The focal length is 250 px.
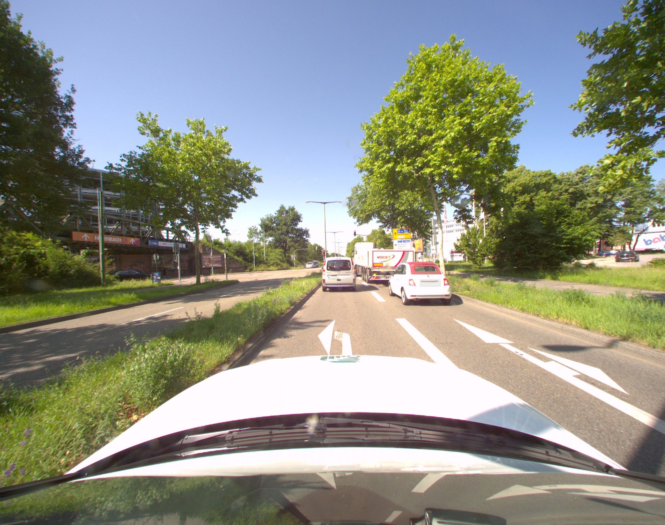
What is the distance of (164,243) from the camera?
42.1 metres

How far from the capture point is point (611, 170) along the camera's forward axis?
5.10 metres

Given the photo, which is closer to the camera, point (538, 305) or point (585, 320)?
point (585, 320)

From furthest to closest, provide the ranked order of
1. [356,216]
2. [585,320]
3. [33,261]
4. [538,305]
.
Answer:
[356,216]
[33,261]
[538,305]
[585,320]

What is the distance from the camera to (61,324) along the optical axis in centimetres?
790

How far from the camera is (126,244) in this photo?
3490cm

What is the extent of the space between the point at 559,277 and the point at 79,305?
77.7ft

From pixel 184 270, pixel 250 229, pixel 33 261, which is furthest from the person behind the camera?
pixel 250 229

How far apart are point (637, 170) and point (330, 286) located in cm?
1057

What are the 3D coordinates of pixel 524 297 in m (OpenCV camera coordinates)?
(5.79, 1.12, 7.69)

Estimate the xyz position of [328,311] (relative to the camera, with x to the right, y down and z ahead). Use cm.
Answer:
(-27, 151, 759)

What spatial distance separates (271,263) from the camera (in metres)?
61.6

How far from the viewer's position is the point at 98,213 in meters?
25.9

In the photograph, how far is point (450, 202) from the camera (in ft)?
57.4

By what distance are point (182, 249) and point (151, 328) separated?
4756 cm

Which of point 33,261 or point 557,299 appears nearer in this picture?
point 557,299

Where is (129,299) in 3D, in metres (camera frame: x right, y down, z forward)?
(-9.65, 1.78, 11.55)

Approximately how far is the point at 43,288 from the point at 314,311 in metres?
22.6

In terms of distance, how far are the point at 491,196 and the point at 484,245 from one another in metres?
12.8

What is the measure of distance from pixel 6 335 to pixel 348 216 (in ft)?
85.4

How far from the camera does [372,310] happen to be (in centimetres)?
758

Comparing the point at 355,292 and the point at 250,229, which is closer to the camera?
the point at 355,292

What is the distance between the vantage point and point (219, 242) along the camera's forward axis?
182ft
